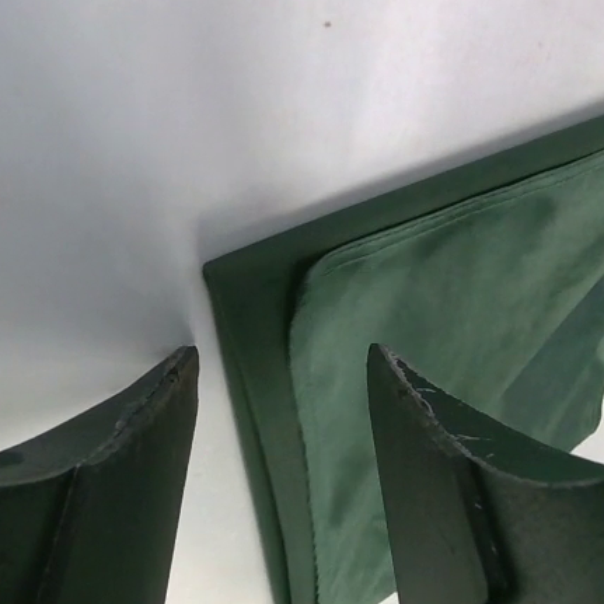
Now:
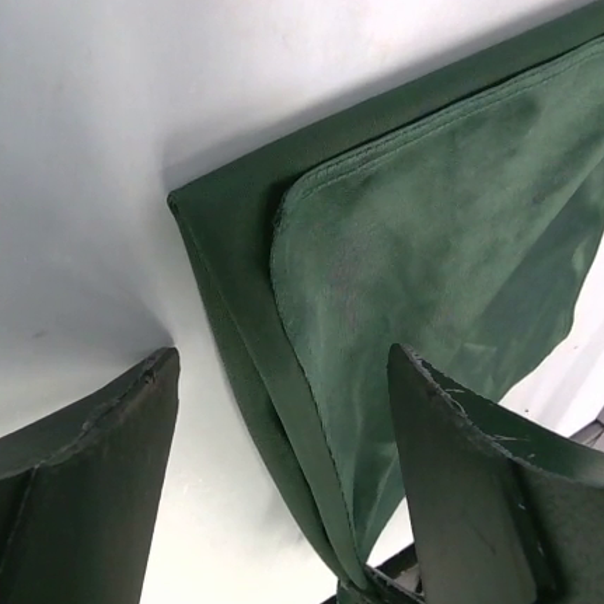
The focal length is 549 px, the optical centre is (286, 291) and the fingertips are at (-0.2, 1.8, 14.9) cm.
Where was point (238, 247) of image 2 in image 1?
[261, 316]
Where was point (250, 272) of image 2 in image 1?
[269, 339]
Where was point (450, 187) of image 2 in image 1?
[467, 274]
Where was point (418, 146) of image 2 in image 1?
[435, 234]
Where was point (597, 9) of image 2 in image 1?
out of view
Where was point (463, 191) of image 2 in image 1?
[480, 279]
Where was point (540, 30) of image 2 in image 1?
[554, 136]
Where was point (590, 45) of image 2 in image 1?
[603, 153]
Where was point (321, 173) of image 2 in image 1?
[343, 253]
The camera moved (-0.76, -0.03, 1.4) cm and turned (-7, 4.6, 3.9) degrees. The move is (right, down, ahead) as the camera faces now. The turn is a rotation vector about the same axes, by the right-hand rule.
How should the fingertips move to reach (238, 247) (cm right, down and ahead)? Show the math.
Same point in image 1: (261, 316)
Lens distortion: small
Without the rotation = (261, 316) rotated by (7, -4.6, -3.9) degrees = (216, 252)
Disparity in x = 216 - 238 = -22 px
Pixels from centre = 216 - 286 = -70 px
Depth = (focal length * move right - pixels from centre * move ahead) / disparity = (549 * (-0.76) - (-70) * 1.4) / (-22) = (-417.24 - (-98)) / (-22) = -319.24 / (-22) = 14.5 cm
Right of the camera = (x - centre x) * depth / focal length = (238 - 286) * 14.5 / 549 = -1.3 cm
Down from the camera = (y - centre y) * depth / focal length = (247 - 291) * 14.5 / 549 = -1.2 cm
Offset = (right, down, depth) - fingertips = (-1.3, -1.2, 14.5) - (-0.2, 1.8, 14.9) = (-1.1, -3.0, -0.4) cm
Between the fingers? no
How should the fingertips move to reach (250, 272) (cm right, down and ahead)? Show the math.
Same point in image 1: (269, 339)
Lens distortion: small
Without the rotation = (269, 339) rotated by (7, -4.6, -3.9) degrees = (226, 274)
Disparity in x = 226 - 250 = -24 px
Pixels from centre = 226 - 286 = -60 px
Depth = (focal length * move right - pixels from centre * move ahead) / disparity = (549 * (-0.76) - (-60) * 1.4) / (-24) = (-417.24 - (-84)) / (-24) = -333.24 / (-24) = 13.9 cm
Right of the camera = (x - centre x) * depth / focal length = (250 - 286) * 13.9 / 549 = -0.9 cm
Down from the camera = (y - centre y) * depth / focal length = (272 - 291) * 13.9 / 549 = -0.5 cm
Offset = (right, down, depth) - fingertips = (-0.9, -0.5, 13.9) - (-0.2, 1.8, 14.9) = (-0.7, -2.3, -1.0) cm
Between the fingers? no
